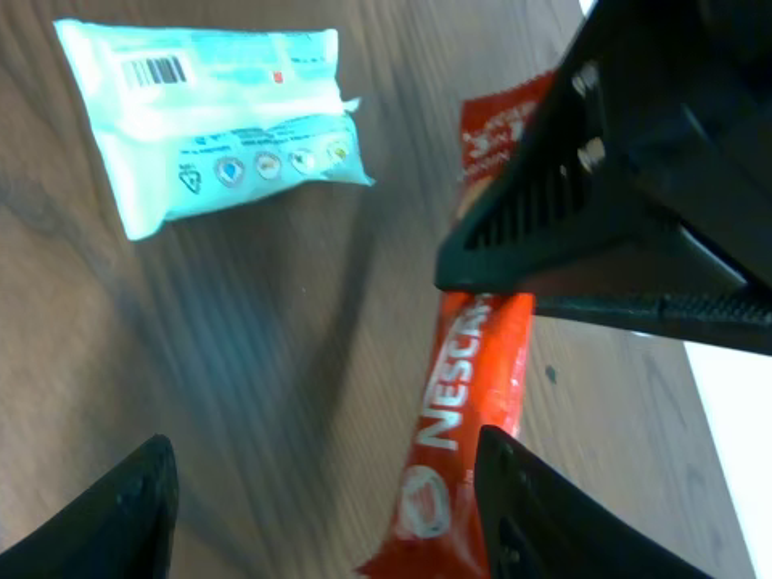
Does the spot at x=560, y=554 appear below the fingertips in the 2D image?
Yes.

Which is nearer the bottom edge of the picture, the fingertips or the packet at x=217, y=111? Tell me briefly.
The fingertips are nearer the bottom of the picture than the packet at x=217, y=111.

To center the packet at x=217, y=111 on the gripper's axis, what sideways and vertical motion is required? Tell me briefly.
The offset is 1.6 inches to the left and 1.9 inches up.

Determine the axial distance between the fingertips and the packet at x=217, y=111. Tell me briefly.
Still 6.1 inches.

